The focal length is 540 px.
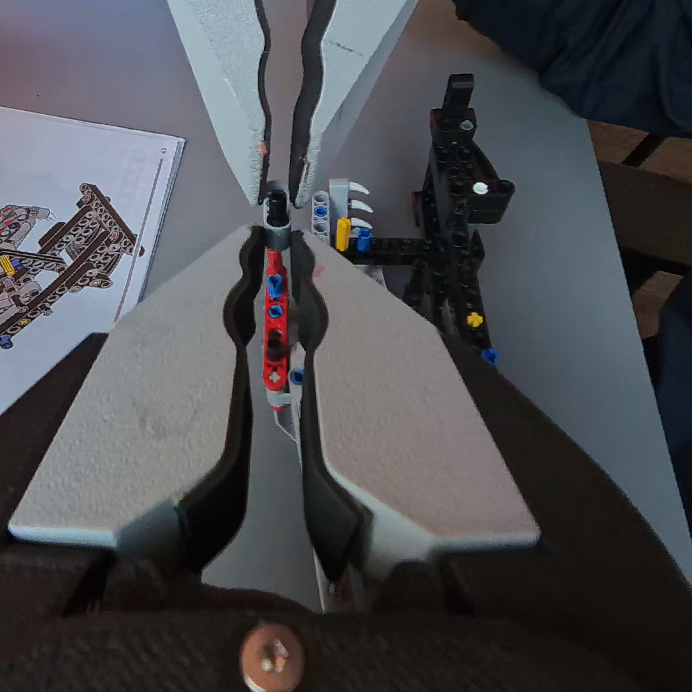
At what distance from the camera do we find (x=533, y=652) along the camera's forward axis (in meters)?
0.057

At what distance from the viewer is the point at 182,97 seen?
274 mm

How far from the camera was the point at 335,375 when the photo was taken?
0.089 m

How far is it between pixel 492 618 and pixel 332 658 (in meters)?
0.019

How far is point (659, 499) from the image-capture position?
0.777 ft

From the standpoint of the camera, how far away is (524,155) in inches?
12.75

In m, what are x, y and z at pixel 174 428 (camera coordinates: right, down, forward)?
(-0.025, 0.011, 0.077)

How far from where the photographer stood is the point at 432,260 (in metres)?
0.203

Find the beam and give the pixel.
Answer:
(278, 223)

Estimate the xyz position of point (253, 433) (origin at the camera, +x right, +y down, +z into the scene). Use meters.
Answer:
(-0.036, 0.031, 0.202)

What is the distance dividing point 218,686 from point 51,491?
0.108 ft

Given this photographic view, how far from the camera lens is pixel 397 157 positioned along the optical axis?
295 millimetres

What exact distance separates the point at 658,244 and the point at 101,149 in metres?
0.404

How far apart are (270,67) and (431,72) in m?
0.108

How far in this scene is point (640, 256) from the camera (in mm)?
433
